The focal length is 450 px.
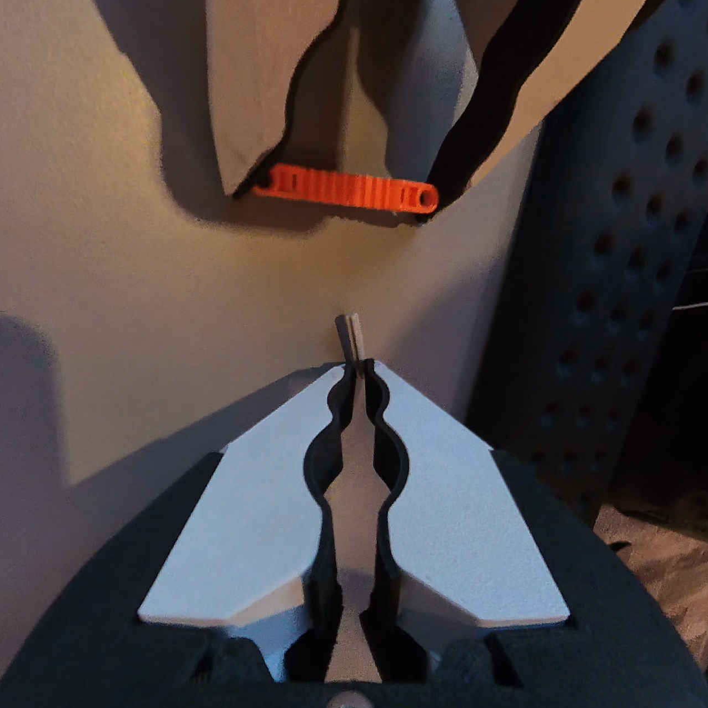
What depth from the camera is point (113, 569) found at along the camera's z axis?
0.224 ft

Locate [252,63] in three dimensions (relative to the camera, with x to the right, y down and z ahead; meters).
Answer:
(-0.019, -0.053, 0.092)

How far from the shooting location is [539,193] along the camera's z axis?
173 mm

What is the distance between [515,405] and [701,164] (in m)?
0.13

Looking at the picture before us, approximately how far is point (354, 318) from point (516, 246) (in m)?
0.08

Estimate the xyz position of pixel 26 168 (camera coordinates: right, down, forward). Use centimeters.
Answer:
(-7.1, -3.9, 10.6)

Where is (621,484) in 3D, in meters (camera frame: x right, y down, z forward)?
(0.210, 0.105, 0.335)

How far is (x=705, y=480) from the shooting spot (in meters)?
0.27

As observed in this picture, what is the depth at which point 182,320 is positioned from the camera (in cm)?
12.7

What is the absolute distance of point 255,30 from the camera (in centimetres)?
8.7

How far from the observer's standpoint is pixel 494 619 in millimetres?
59

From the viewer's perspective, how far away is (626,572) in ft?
0.21

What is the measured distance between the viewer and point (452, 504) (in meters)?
0.08

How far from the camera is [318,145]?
0.14 meters
